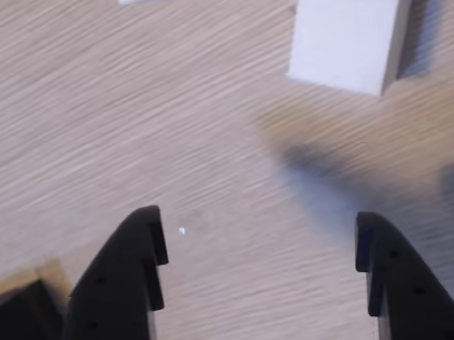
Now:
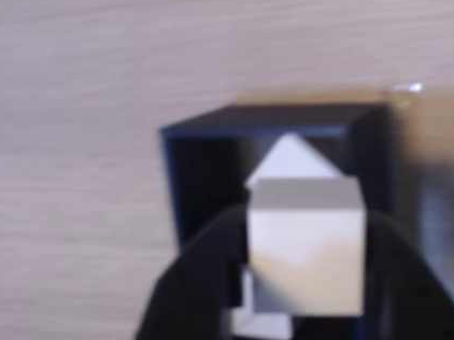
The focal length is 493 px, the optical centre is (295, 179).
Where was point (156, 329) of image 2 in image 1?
on the gripper
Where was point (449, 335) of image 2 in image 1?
on the gripper
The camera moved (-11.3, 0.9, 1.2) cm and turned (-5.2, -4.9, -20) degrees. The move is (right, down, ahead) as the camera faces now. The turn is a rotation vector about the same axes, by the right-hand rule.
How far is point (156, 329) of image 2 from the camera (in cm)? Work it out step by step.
In image 1: it moves with the camera, so can't triangulate
Depth by eye: about 8.3 cm
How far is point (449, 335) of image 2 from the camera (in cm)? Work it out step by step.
In image 1: it moves with the camera, so can't triangulate
Depth by eye: about 8.1 cm
